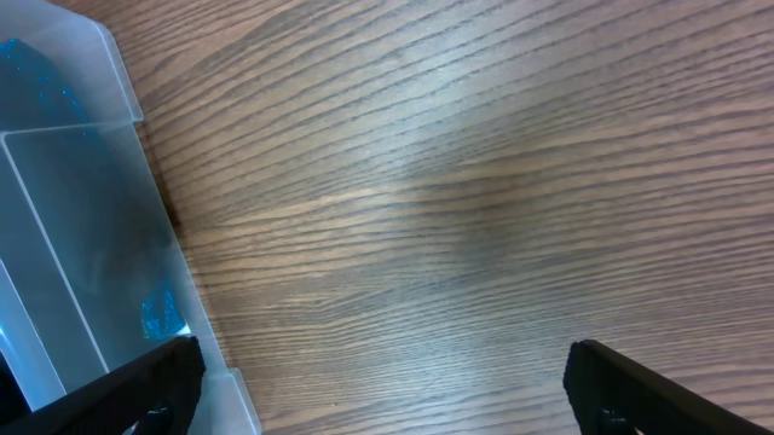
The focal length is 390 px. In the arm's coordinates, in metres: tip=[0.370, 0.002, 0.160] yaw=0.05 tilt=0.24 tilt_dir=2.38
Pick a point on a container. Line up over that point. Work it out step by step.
Container: pixel (100, 296)
Where the gripper would land: (427, 204)
Gap right in the image ≈ -0.189 m
Gap up in the image ≈ -0.050 m
Image right, in the arm's axes = (cos(yaw), sin(yaw)) = (cos(0.05), sin(0.05)) = (0.999, 0.050)
Image up, in the arm's axes = (-sin(yaw), cos(yaw)) = (-0.050, 0.999)
Move = gap right * image right + gap up * image up = -0.189 * (0.999, 0.050) + (-0.050) * (-0.050, 0.999) = (-0.186, -0.059) m
Target = tip + move = (0.370, 0.002) + (-0.186, -0.059) = (0.184, -0.057) m
Length of the move = sqrt((-0.186)^2 + (-0.059)^2) = 0.195 m
Lined up before the move (within 0.02 m)? 0.195 >= 0.02, so no
